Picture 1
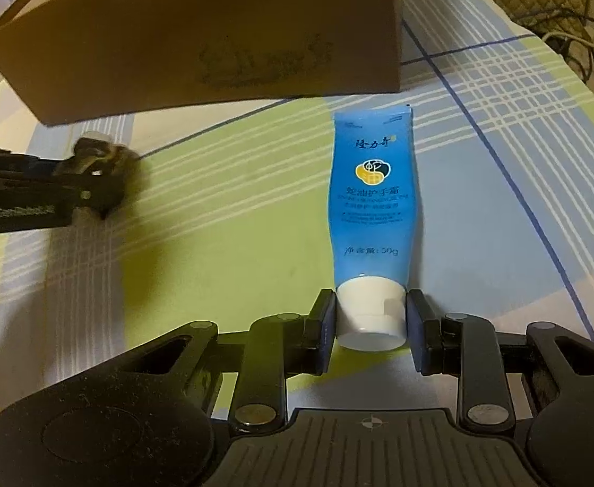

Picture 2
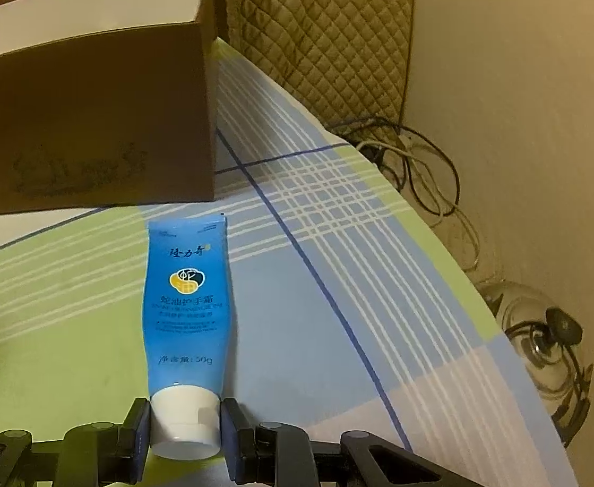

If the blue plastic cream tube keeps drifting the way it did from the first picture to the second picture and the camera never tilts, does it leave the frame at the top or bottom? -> Bottom
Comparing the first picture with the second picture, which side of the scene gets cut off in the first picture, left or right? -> Right
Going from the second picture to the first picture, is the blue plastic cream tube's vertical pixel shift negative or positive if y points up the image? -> Positive
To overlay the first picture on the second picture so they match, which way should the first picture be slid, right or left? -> Left
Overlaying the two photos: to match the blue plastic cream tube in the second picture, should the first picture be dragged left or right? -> Left
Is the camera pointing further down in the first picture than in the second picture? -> Yes
